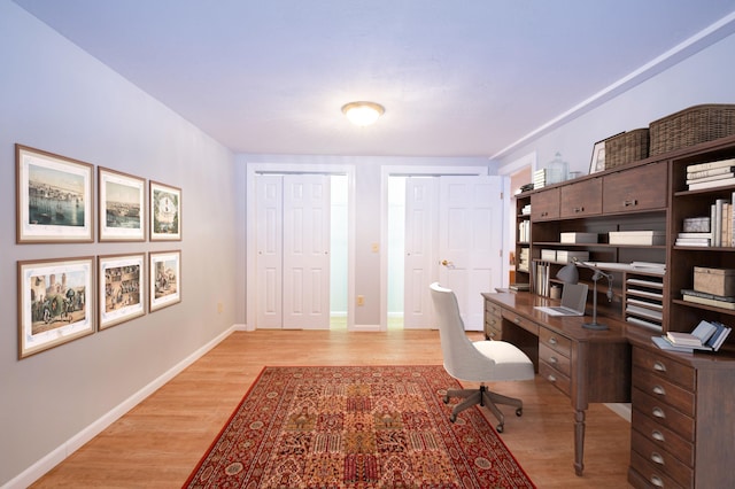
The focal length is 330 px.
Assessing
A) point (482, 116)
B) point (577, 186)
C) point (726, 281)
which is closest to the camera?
point (726, 281)

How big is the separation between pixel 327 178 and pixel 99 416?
11.7 ft

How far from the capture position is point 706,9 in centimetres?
170

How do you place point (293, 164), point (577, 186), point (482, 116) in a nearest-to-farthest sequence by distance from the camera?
point (577, 186), point (482, 116), point (293, 164)

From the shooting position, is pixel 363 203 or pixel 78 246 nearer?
pixel 78 246

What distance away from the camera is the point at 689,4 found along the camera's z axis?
166 cm

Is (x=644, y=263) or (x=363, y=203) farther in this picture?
(x=363, y=203)

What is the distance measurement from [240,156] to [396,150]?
2.22m

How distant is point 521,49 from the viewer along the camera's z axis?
6.86ft

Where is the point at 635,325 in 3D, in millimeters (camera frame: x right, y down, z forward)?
(1708, 516, 2115)

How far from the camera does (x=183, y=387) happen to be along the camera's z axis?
296 cm

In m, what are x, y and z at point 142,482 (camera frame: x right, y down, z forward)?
(-1.24, 1.32, 1.83)

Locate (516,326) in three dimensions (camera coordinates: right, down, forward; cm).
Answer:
(137, 76, 306)

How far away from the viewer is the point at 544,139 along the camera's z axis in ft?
12.0

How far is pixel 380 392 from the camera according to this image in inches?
115

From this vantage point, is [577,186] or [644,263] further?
[577,186]

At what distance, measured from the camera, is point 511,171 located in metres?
4.47

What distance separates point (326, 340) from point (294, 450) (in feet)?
7.48

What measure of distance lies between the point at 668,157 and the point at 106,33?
130 inches

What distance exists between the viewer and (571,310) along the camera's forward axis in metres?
2.48

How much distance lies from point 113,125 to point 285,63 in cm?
135

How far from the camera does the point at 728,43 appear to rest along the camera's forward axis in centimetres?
189

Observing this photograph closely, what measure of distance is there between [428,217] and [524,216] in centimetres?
150
